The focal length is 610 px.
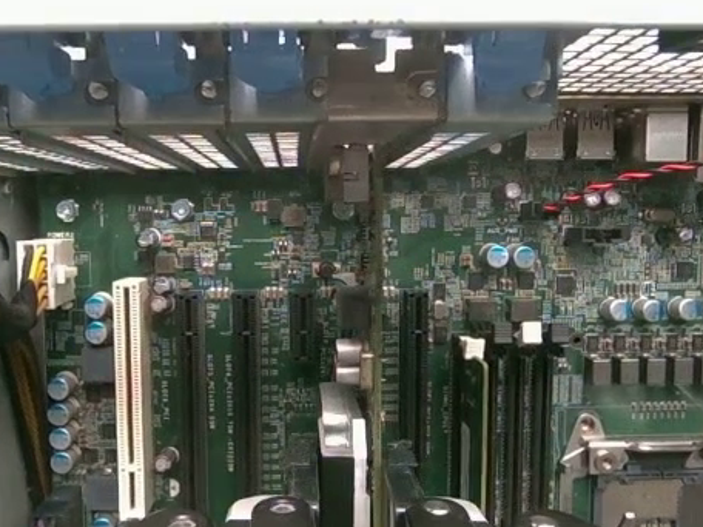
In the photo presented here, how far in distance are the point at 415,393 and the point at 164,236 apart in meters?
0.108

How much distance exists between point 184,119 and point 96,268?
123 millimetres

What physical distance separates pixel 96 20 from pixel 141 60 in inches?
1.15

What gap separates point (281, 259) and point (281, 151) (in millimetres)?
67

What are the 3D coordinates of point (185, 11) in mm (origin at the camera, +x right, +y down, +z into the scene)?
(-19, -29, 69)

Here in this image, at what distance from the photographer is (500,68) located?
0.352 ft

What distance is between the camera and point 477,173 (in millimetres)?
225

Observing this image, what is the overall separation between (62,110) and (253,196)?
11.2cm

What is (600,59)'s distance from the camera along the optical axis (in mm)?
152

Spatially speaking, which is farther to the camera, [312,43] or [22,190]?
[22,190]

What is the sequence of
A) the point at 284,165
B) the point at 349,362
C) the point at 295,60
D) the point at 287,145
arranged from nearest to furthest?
1. the point at 295,60
2. the point at 287,145
3. the point at 349,362
4. the point at 284,165

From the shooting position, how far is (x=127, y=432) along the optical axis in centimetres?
20.8

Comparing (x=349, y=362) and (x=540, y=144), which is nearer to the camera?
(x=349, y=362)

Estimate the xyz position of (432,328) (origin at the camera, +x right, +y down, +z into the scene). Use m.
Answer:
(0.030, 0.024, 0.228)

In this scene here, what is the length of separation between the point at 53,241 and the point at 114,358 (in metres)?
0.047

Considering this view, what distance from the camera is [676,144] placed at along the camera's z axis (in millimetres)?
202

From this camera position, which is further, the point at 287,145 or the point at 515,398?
the point at 515,398

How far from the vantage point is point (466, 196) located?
22.5 cm

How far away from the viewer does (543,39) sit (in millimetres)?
100

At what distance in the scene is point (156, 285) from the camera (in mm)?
209

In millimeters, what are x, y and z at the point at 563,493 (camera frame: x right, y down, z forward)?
(80, 88, 235)

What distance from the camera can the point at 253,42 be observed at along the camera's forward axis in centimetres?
9.7

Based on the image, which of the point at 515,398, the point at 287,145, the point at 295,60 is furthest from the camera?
the point at 515,398
